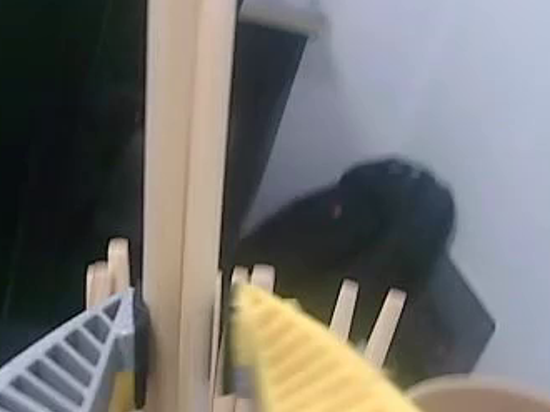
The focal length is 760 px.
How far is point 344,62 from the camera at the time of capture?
1.44 m

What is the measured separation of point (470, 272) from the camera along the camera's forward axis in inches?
46.68

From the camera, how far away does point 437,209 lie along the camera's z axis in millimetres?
1255

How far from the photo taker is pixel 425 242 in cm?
125.3

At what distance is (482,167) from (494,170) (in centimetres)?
3.1

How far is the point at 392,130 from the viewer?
57.97 inches

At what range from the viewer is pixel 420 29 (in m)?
1.40

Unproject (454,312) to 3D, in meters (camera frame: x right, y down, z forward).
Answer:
(0.276, 0.164, 1.208)

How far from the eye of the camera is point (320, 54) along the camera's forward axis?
143.9 centimetres

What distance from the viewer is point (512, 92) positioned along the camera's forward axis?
45.54 inches

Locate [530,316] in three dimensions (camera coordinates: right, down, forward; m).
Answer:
(0.339, 0.146, 1.047)

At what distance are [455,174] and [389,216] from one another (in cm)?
12.7

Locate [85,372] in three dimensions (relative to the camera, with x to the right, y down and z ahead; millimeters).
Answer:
(-25, 22, 102)

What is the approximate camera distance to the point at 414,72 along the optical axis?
1430 millimetres
